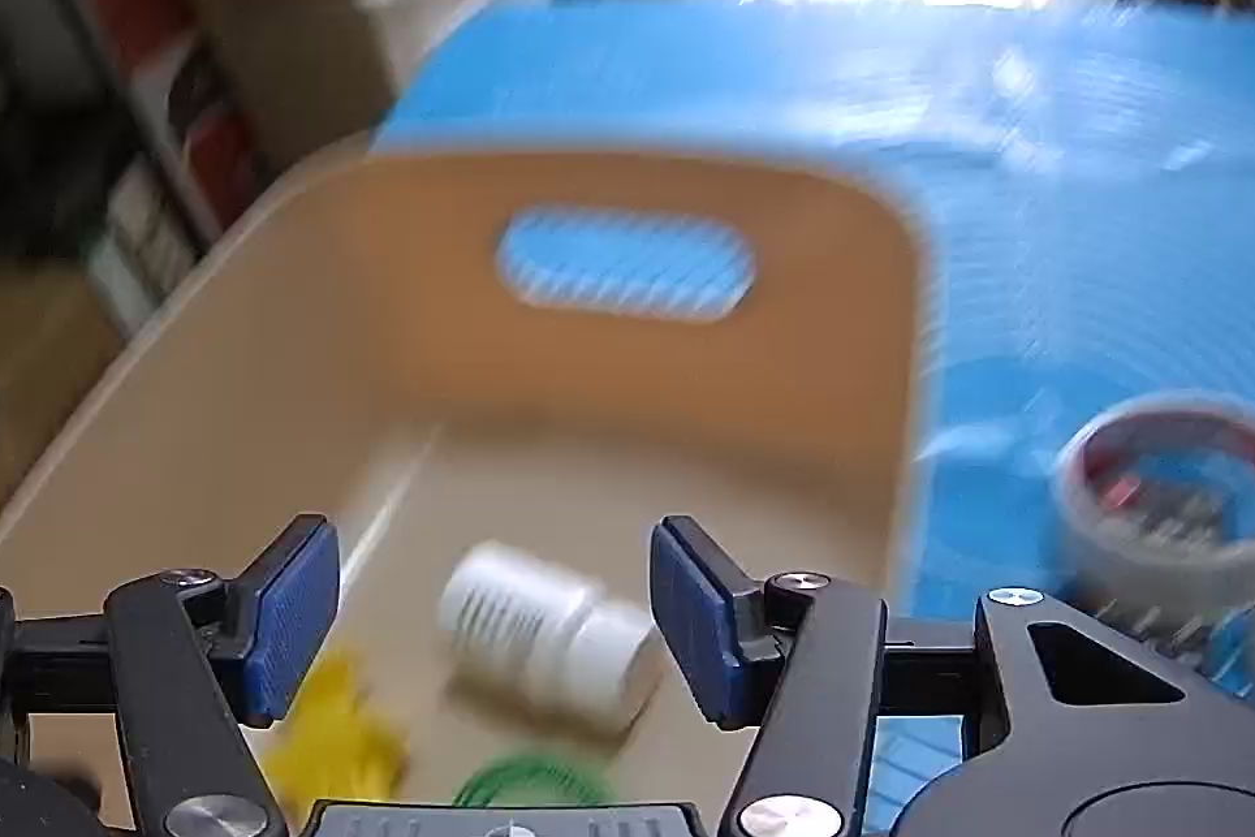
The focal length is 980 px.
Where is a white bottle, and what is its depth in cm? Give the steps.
Pixel: (546, 633)
Endpoints: (438, 600), (656, 687)
Size in pixels = √((656 − 438)² + (687 − 600)²) = 235 px
Physical size ≈ 6.8 cm
Distance from the camera = focal length × physical size ÷ size in pixels = 980 × 6.8 ÷ 235 = 28.4 cm
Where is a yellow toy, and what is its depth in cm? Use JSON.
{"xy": [337, 736], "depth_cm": 26.0}
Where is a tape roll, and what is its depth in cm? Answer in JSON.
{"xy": [1184, 495], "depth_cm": 24.5}
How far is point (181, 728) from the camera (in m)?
0.07
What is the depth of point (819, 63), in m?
0.48
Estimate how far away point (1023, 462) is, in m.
0.29
